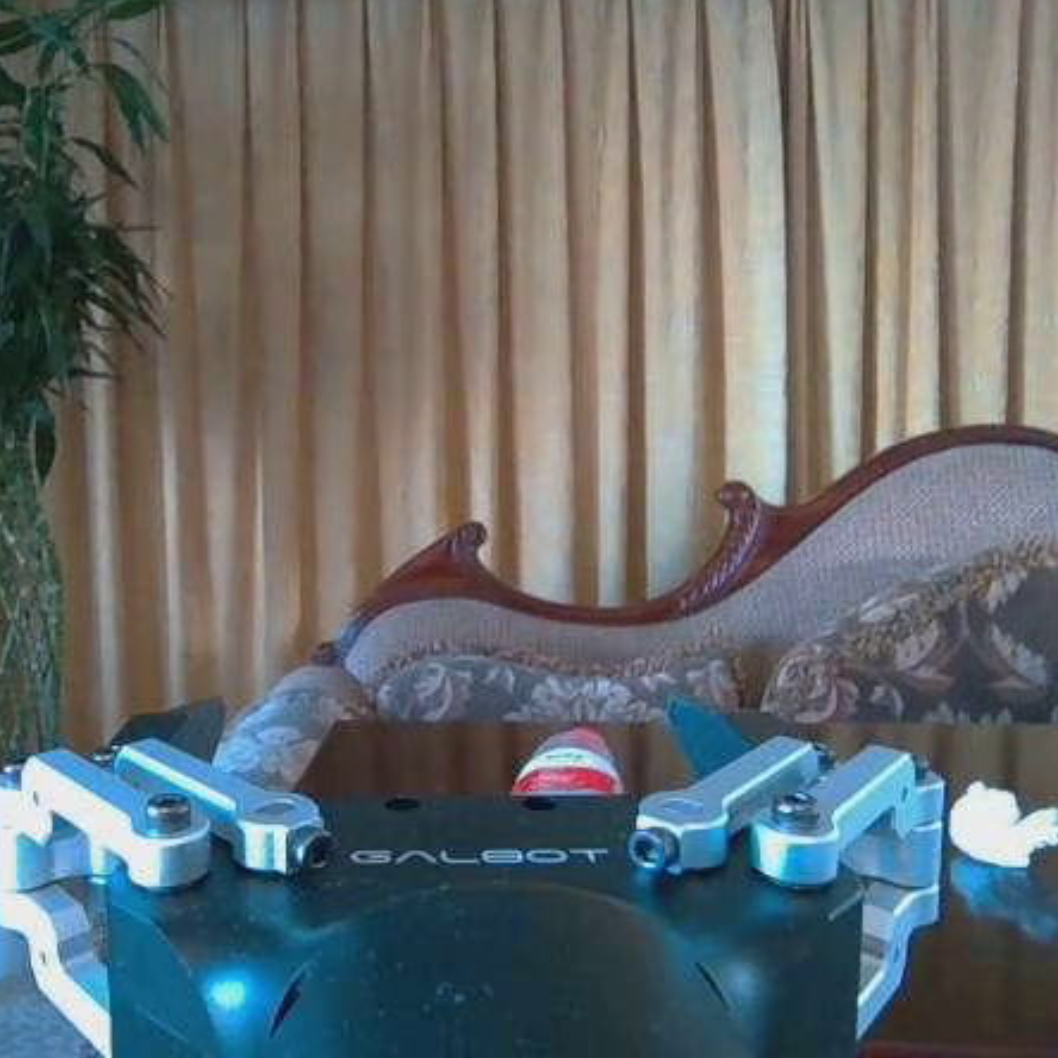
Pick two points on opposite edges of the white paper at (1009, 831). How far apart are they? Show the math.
Actual size ≈ 3.8 cm
Opposite edges: (1000, 865), (1018, 804)
Apparent size = √((1018 − 1000)² + (865 − 804)²) = 64 px
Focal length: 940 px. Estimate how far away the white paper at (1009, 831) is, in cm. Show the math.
Distance = focal length × actual size / apparent size = 940 × 3.8 / 64 = 55.8 cm
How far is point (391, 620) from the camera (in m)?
1.998
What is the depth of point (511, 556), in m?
2.565
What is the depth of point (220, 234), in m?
2.596
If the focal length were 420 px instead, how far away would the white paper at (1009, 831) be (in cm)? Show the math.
Distance = focal length × actual size / apparent size = 420 × 3.8 / 64 = 24.9 cm
